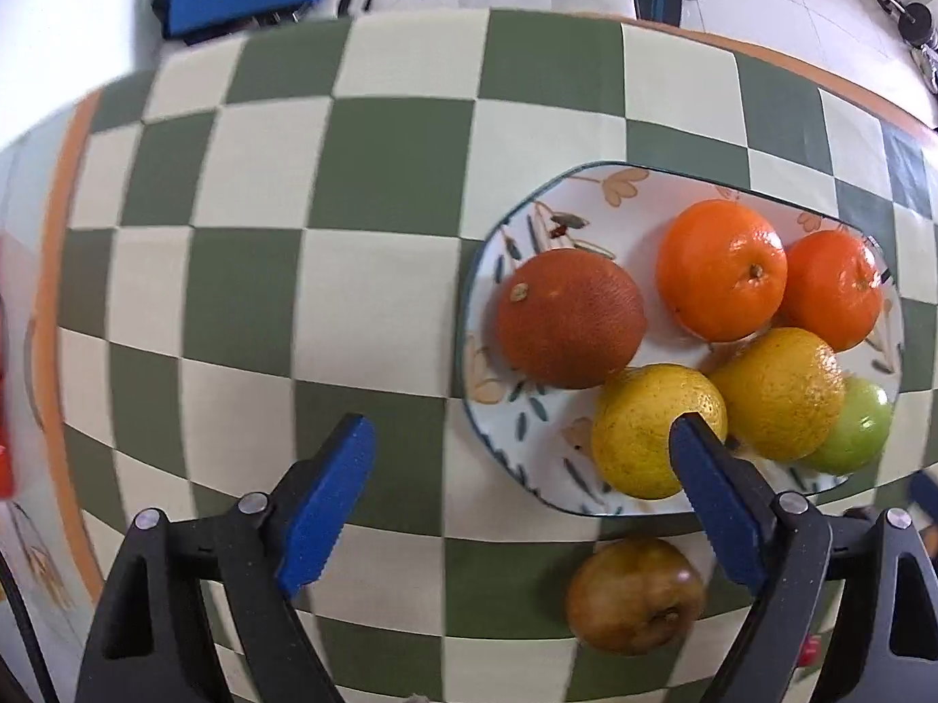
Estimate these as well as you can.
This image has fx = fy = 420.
> Compute the norm of the vector from the checkered tabletop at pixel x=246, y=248 to the dark red orange at pixel x=570, y=319. Use cm.
17.2 centimeters
> Determine whether the dark red orange is wider than 2 centimeters. Reply YES or NO.
YES
> Give me the range from the camera to the checkered tabletop. Use cm.
18.6 centimeters
> I'd like the distance from the camera to the dark red orange. Use cm.
14.0 centimeters
